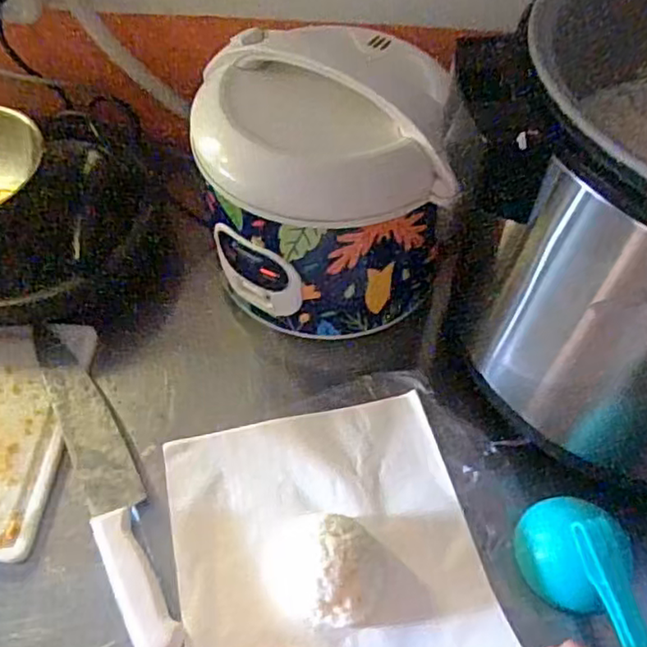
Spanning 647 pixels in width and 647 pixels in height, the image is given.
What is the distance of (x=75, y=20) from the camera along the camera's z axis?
659mm

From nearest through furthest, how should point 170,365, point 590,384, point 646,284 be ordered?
point 646,284, point 590,384, point 170,365

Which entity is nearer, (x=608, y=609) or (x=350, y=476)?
(x=608, y=609)

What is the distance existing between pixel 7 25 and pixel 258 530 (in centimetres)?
56.0

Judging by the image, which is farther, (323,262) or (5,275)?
(5,275)

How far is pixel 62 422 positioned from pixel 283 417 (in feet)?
0.69

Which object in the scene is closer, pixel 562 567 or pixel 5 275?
pixel 562 567

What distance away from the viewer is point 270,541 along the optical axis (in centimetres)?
54.3

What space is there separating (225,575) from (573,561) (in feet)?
0.93

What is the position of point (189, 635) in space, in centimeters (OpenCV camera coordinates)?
(-10.5, 24.4, 49.4)

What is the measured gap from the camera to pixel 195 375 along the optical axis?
65.5cm

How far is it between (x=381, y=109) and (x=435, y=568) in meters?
0.39

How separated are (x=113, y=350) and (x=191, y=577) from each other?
0.26 m

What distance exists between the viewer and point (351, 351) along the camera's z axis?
2.117ft

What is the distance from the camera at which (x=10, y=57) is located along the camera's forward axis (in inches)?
26.03

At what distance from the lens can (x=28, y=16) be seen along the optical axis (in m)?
0.64

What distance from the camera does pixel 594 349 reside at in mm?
526

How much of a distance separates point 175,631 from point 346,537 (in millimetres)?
152

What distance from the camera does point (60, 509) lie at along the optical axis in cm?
55.9

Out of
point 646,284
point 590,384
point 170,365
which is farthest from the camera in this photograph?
point 170,365

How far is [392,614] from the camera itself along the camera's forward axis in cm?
51.6

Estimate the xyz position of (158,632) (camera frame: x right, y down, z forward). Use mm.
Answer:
(-129, 242, 493)

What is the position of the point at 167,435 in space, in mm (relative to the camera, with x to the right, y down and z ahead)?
(-149, 107, 604)
